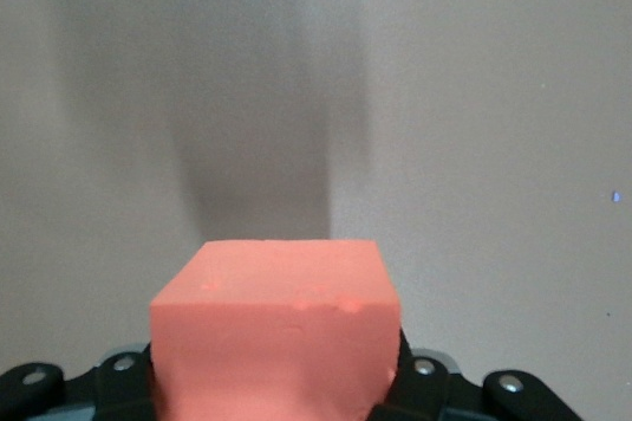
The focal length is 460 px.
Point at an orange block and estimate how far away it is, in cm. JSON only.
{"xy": [277, 332], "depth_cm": 11.2}
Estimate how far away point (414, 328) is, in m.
0.246
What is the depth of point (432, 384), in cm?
10.7
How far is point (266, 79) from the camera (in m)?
0.226
